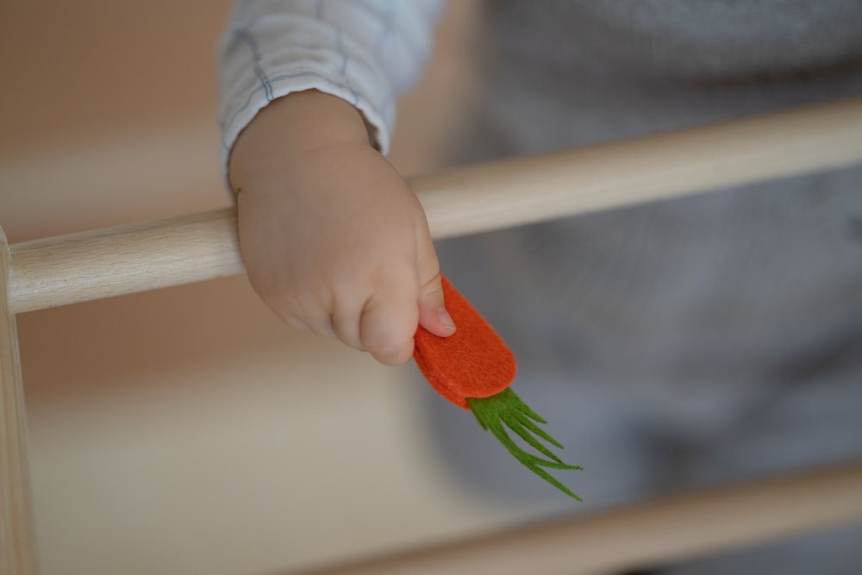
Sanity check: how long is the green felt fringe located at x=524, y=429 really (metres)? I make the green felt fringe located at x=524, y=429 about 0.044 m.
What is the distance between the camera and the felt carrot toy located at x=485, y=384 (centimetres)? I'd say 41.1 cm.
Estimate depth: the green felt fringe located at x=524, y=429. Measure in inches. Roughly 16.4 in from the viewpoint.
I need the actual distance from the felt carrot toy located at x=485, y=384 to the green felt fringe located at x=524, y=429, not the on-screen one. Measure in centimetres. ~2.0 cm
